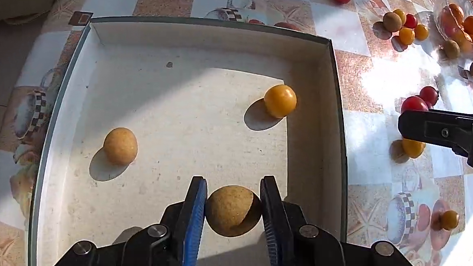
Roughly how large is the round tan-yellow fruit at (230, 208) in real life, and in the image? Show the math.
Real span ≈ 2.4 cm
Edges: (213, 191), (250, 229)
Apparent span = √((250 − 213)² + (229 − 191)²) = 53 px
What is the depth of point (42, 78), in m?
0.189
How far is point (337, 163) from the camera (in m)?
0.163
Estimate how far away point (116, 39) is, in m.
0.204
